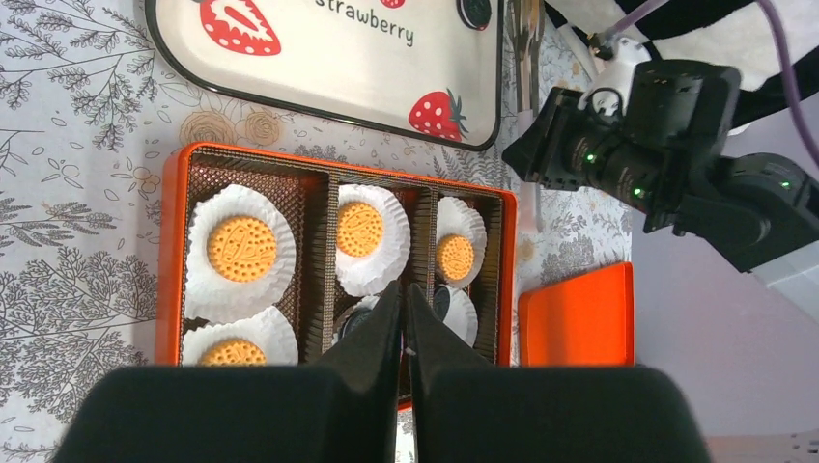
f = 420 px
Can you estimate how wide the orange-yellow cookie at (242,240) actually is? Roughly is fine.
~47 mm

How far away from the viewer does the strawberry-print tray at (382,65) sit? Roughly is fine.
~392 mm

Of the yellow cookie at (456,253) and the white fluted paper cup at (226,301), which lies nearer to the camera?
the white fluted paper cup

